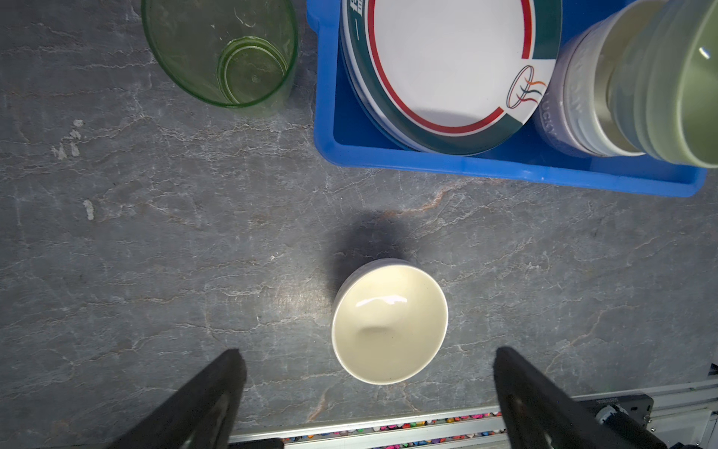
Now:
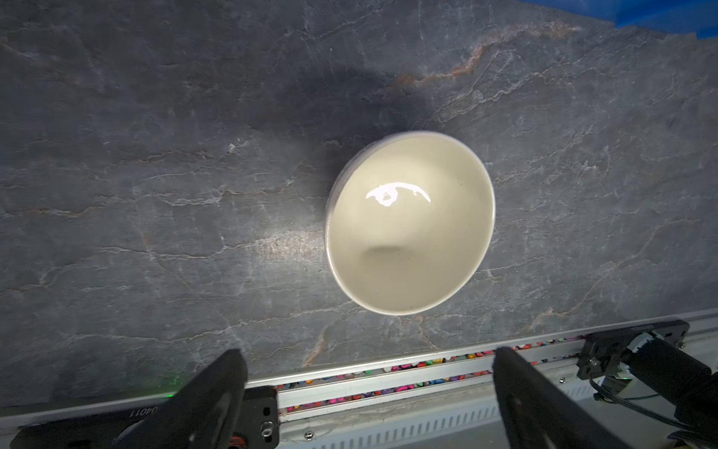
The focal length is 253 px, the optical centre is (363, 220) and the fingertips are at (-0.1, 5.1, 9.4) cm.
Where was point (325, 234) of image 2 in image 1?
[331, 317]
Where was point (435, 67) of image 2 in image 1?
[410, 205]
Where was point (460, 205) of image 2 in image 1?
[426, 302]
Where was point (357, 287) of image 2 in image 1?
[350, 361]
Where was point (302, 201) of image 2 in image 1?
[316, 292]
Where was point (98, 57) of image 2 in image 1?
[200, 208]
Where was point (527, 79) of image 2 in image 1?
[476, 209]
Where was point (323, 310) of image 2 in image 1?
[326, 375]
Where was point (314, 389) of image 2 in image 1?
[314, 444]
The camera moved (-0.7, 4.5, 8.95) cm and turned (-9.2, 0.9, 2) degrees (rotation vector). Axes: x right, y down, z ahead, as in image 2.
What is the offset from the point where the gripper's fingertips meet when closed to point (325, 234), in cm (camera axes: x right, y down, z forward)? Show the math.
In image 1: (331, 317)
Lens distortion: small, but non-square pixels can throw off triangulation
Estimated depth ≈ 14.7 cm
Right of the camera = (x − centre x) × depth ÷ focal length = (325 − 363) × 14.7 ÷ 253 = -2.2 cm
Down from the camera = (y − centre y) × depth ÷ focal length = (234 − 220) × 14.7 ÷ 253 = 0.8 cm
Offset = (right, down, depth) − fingertips = (-2.2, 0.8, 14.7) − (-0.1, 5.1, 9.4) = (-2.1, -4.3, 5.3) cm
If I closed now, would that point be between the fingertips? no
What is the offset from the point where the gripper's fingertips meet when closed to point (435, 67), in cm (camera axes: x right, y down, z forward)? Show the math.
In image 1: (410, 205)
Lens distortion: small, but non-square pixels can throw off triangulation
Estimated depth ≈ 19.2 cm
Right of the camera ≈ 5.5 cm
Down from the camera ≈ -10.9 cm
Offset = (right, down, depth) − fingertips = (5.5, -10.9, 19.2) − (-0.1, 5.1, 9.4) = (5.6, -16.0, 9.8) cm
If I closed now, would that point be between the fingertips? no
